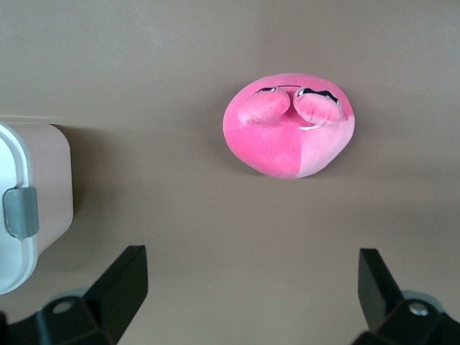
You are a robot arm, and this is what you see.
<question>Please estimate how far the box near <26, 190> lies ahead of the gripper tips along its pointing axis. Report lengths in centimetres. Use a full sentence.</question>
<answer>Measured along the approach axis, the fingertips are short of the box near <26, 190> by 28.6cm.</answer>
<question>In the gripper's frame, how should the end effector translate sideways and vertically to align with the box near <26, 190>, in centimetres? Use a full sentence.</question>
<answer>Aligning the claw with the box near <26, 190> in gripper coordinates takes 30.7cm to the left and 5.5cm down.</answer>
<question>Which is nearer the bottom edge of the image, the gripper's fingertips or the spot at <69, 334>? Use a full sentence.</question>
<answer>The spot at <69, 334> is nearer the bottom of the image than the gripper's fingertips.</answer>
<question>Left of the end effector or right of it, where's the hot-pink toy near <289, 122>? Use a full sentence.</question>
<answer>Aligning the TCP with the hot-pink toy near <289, 122> requires a shift to the right.</answer>
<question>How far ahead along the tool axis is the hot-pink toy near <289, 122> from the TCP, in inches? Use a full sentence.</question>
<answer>Looking down the gripper's axis, the fingertips are behind the hot-pink toy near <289, 122> by 10.5in.</answer>
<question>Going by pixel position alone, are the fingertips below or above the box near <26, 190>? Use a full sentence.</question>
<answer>In the shot, the fingertips are below the box near <26, 190>.</answer>
